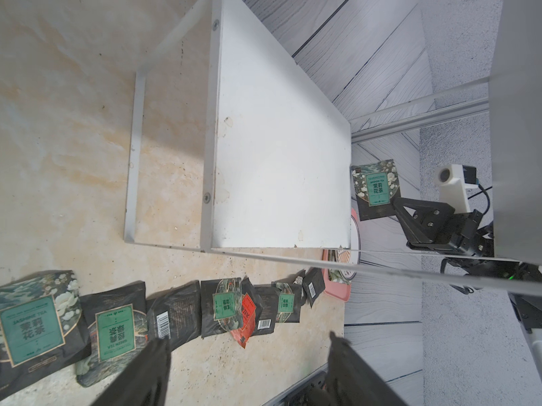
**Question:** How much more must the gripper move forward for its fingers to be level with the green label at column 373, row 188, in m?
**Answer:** 0.288

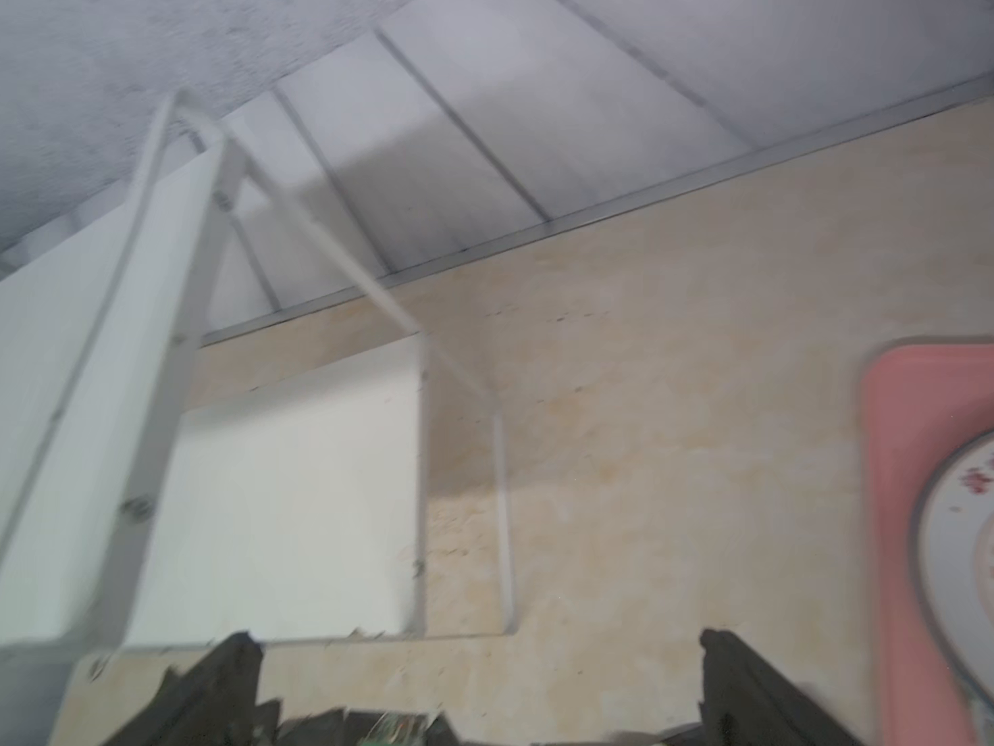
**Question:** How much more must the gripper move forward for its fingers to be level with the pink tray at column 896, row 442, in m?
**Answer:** 0.212

